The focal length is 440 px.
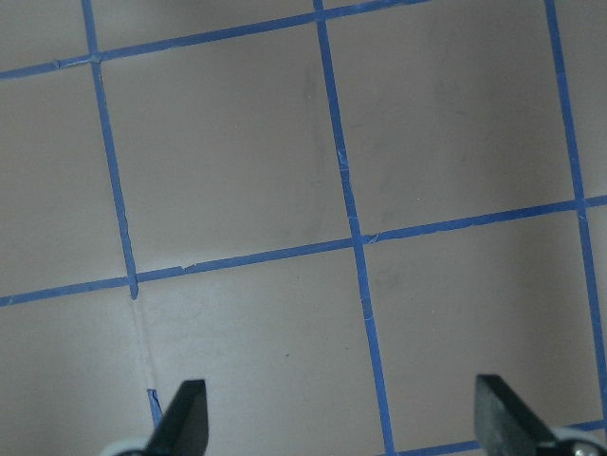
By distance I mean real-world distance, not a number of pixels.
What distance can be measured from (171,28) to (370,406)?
45.5cm

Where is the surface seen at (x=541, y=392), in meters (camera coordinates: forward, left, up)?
(0.474, -0.254, -0.177)

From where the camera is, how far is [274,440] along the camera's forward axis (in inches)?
19.00

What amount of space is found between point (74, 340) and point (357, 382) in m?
0.31

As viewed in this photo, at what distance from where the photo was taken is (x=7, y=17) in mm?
466

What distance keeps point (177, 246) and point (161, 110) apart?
0.14 meters

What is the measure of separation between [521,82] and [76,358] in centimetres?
56.0

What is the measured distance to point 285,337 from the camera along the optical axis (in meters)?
0.48

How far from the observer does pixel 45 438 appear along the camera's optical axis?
19.21 inches

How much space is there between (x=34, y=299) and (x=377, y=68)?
1.457 ft

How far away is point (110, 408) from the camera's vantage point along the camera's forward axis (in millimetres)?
485

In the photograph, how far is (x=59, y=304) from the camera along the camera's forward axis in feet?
1.57

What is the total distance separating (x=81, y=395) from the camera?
48.5 centimetres

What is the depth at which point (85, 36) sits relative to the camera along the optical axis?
18.34 inches

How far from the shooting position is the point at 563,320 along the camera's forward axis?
47.0 cm

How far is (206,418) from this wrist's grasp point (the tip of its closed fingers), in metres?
0.05

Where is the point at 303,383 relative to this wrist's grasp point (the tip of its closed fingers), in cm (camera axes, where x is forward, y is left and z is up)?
(31.9, 1.3, -11.1)

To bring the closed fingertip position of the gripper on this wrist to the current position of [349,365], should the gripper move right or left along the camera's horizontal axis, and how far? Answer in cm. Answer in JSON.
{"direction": "right", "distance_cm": 3.6}

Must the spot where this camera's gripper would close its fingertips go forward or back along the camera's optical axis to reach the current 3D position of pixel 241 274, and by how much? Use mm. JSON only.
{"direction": "forward", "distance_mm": 314}

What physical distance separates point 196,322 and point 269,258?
10.5cm

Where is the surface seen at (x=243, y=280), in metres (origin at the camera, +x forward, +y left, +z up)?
(0.475, 0.067, -0.057)

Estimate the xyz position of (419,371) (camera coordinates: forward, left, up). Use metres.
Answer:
(0.476, -0.123, -0.155)
